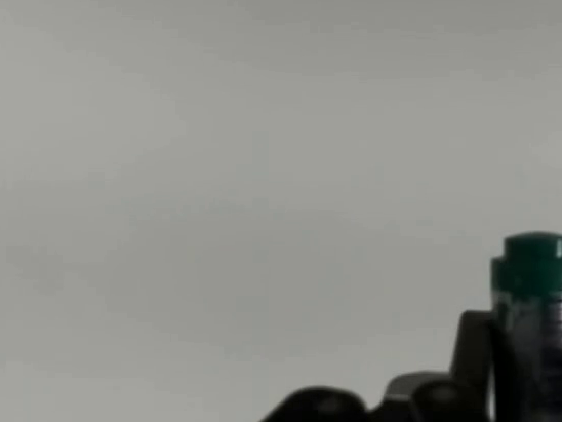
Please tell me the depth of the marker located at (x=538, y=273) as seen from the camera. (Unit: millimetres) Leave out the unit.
146
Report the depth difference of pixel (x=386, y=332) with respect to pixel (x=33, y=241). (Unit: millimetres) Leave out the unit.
-59
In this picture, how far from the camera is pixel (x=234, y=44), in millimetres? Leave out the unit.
361
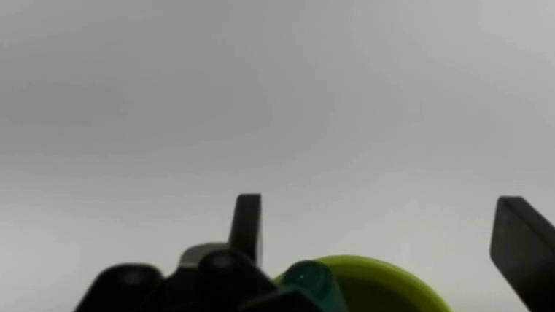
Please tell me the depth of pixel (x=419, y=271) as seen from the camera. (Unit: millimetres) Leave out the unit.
279
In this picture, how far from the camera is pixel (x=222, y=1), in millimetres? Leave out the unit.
341
